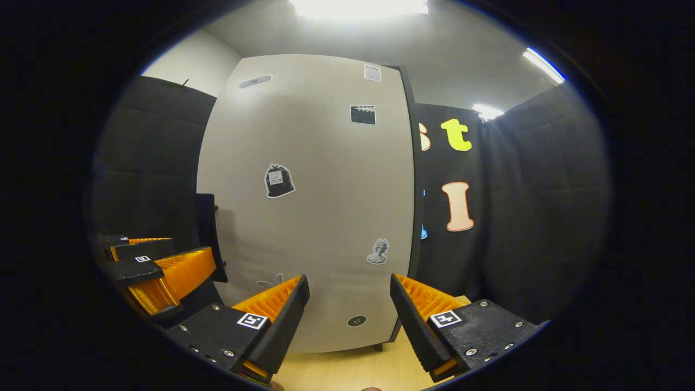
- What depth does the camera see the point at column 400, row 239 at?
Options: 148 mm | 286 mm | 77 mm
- 286 mm
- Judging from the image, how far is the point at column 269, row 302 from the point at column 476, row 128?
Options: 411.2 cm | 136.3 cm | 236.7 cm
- 136.3 cm
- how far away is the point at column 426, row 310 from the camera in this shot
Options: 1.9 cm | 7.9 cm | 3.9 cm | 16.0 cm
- 7.9 cm
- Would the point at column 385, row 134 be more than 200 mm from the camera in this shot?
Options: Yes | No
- Yes
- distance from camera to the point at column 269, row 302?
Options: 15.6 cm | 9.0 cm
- 9.0 cm
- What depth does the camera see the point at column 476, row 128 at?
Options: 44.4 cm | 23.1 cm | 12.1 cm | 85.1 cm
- 85.1 cm
